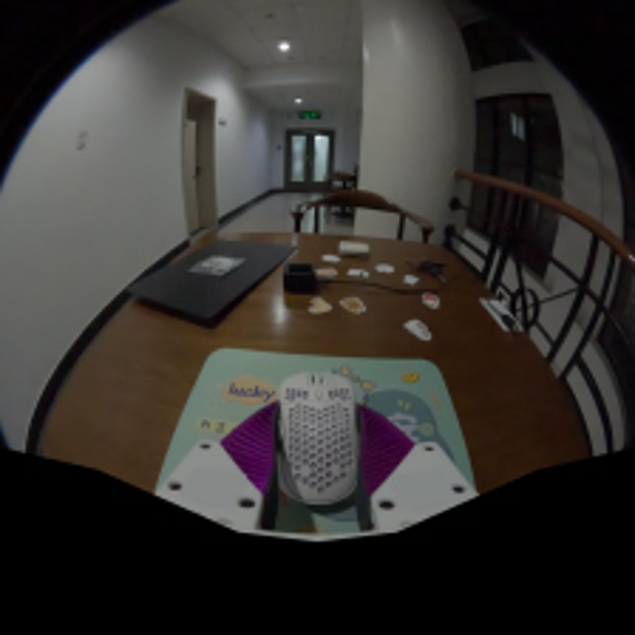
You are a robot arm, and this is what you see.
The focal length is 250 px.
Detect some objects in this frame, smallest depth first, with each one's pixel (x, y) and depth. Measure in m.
1. green mouse pad: [231, 384]; 0.233 m
2. small paper sticker: [418, 327]; 0.329 m
3. small paper sticker: [318, 307]; 0.358 m
4. small paper sticker: [352, 304]; 0.369 m
5. black laptop: [205, 284]; 0.377 m
6. black box: [299, 279]; 0.380 m
7. small paper sticker: [432, 301]; 0.390 m
8. white box: [347, 248]; 0.530 m
9. wooden chair: [367, 199]; 1.214 m

